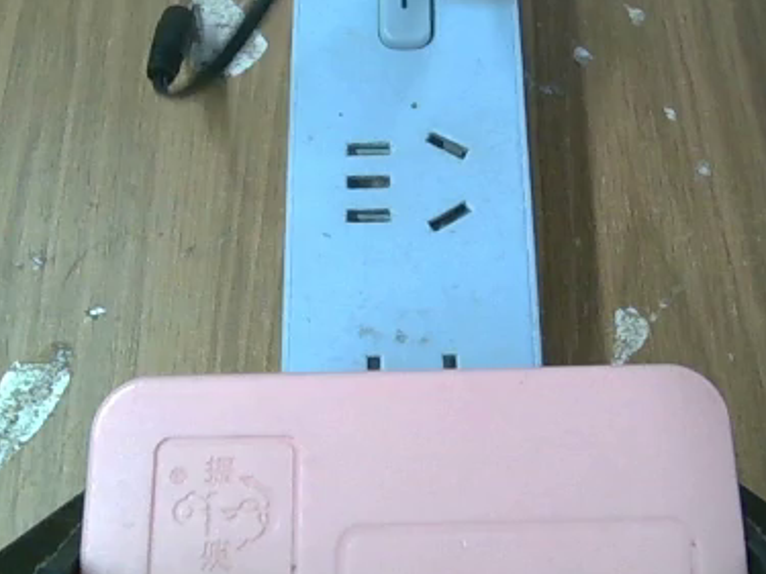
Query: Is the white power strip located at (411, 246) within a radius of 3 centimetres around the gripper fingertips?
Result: No
